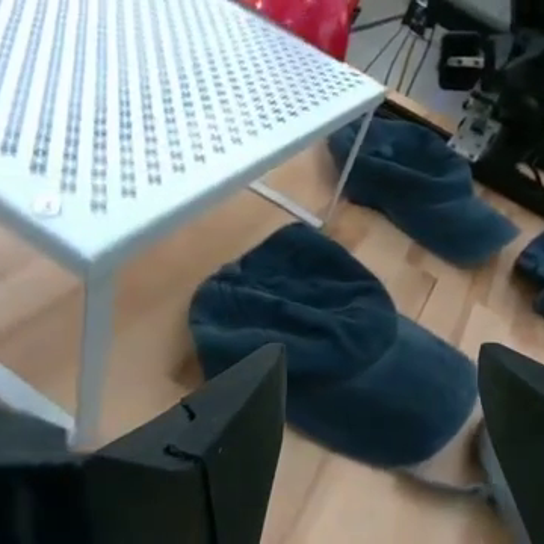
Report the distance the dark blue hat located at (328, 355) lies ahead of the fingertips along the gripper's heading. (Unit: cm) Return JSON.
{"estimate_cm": 17.7}

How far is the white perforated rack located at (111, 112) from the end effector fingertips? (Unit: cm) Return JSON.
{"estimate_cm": 19.1}

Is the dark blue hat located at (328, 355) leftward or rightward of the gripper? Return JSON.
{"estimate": "left"}

